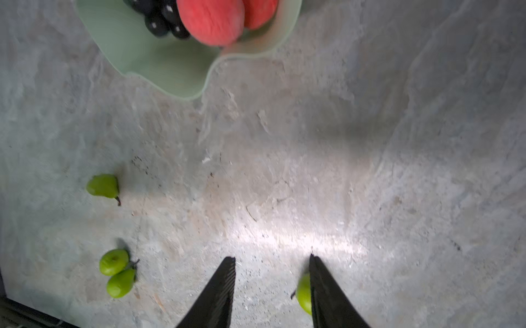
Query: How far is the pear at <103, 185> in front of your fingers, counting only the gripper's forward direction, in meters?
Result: about 0.144 m
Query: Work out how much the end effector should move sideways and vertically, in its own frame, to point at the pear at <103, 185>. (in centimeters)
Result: left 21.8 cm; down 4.8 cm
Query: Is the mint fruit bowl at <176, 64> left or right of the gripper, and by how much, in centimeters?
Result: left 7.7 cm
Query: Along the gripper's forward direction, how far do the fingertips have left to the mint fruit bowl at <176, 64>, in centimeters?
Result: about 11.2 cm
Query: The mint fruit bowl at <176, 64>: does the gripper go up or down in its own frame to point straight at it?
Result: up
